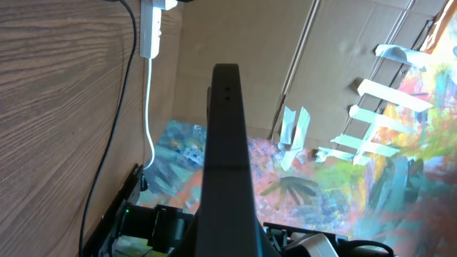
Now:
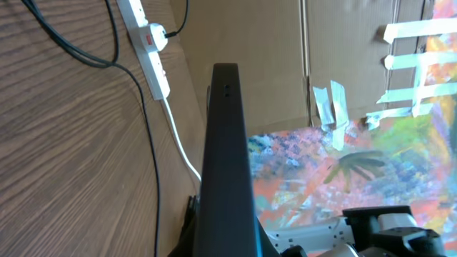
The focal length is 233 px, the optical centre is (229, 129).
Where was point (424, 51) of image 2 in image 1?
[382, 113]
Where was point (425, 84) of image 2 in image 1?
[371, 140]
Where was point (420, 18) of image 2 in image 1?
[390, 85]
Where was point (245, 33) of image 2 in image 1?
[246, 31]
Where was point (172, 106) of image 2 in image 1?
[153, 69]
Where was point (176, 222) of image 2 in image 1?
[116, 184]
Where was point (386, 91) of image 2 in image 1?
[341, 134]
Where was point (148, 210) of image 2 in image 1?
[95, 163]
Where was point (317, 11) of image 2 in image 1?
[315, 41]
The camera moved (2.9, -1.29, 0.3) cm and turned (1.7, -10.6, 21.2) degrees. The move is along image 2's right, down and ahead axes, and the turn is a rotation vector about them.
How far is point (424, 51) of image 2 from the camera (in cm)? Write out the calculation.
Match in image 1: (382, 113)
Lens distortion: small
Corrected for the turn = (382, 113) rotated by (-1.7, 10.6, -21.2) degrees = (432, 47)
Disparity in x = 432 - 424 = 8 px, too small to triangulate
Depth by eye ~ 85.4 cm
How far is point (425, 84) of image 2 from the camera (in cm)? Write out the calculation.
Match in image 1: (371, 140)
Lens distortion: small
Corrected for the turn = (371, 140) rotated by (-1.7, 10.6, -21.2) degrees = (432, 81)
Disparity in x = 432 - 425 = 7 px, too small to triangulate
Depth by eye ~ 91.0 cm
